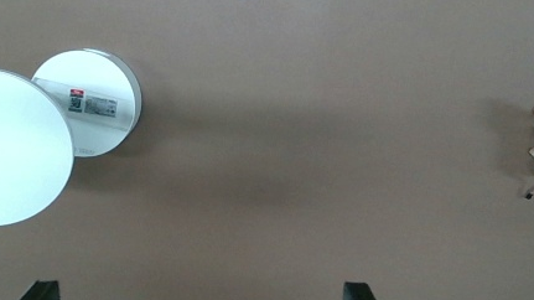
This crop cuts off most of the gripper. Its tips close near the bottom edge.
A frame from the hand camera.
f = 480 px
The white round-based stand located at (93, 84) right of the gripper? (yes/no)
no
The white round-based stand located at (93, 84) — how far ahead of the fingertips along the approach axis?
36.0 cm along the approach axis.
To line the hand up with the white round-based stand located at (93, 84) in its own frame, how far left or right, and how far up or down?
Shift 14.1 cm left and 6.0 cm up.
